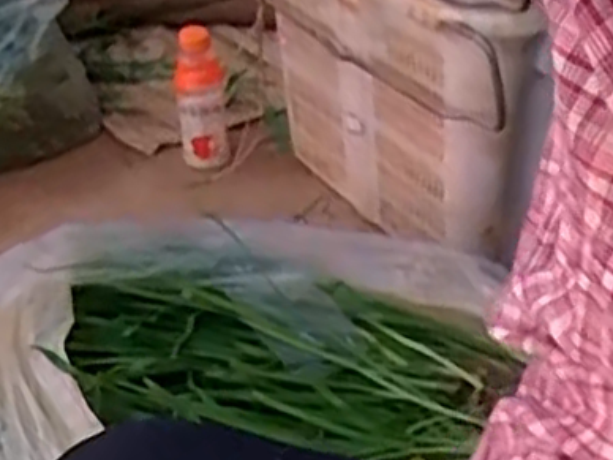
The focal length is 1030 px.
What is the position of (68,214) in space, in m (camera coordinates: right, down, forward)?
(-0.304, -0.020, 1.298)

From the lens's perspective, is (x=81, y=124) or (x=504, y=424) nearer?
(x=504, y=424)

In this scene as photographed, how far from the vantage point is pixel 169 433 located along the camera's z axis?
467mm

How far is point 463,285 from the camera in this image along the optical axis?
0.941m

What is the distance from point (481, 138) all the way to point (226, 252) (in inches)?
11.79

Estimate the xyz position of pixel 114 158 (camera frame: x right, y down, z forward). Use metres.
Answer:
(-0.267, -0.099, 1.417)

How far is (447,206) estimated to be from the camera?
3.658 feet

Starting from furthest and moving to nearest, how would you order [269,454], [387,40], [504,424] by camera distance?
[387,40] → [269,454] → [504,424]

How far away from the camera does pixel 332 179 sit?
1.291 metres

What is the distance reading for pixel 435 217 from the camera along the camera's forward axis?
1.138 meters

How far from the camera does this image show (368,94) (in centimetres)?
114.4

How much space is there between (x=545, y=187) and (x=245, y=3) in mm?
1416

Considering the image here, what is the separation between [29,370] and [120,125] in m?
0.687

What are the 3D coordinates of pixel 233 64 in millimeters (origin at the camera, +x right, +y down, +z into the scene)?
(-98, -222, 1371)

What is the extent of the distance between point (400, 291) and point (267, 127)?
527mm

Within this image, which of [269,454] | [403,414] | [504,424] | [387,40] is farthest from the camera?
[387,40]

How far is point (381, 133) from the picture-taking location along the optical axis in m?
1.144

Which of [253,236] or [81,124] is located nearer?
[253,236]

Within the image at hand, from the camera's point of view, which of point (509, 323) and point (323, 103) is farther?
point (323, 103)

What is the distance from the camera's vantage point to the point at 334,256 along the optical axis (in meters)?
0.932

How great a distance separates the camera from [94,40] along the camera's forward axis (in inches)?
63.88

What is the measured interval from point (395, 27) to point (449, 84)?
7.8cm

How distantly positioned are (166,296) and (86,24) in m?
0.856
